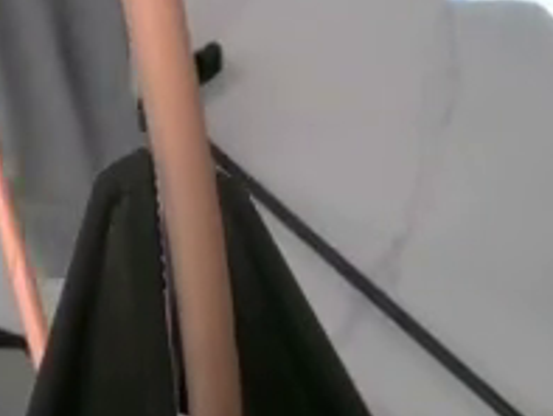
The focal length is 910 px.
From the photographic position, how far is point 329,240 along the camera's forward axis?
1.276 m

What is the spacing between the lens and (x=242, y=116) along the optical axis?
1341 millimetres

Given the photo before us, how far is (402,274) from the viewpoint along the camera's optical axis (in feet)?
4.163

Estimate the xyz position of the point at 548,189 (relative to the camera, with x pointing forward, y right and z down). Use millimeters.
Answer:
(1360, 367, -25)

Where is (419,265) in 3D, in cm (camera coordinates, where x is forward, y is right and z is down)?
(127.9, 18.4, 7.8)

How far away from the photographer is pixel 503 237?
1318 millimetres

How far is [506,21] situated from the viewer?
1.475 meters

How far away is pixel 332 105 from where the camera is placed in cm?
137.1

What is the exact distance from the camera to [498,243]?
4.306 ft

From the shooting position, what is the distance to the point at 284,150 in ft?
4.355

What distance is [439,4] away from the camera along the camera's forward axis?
1472 mm
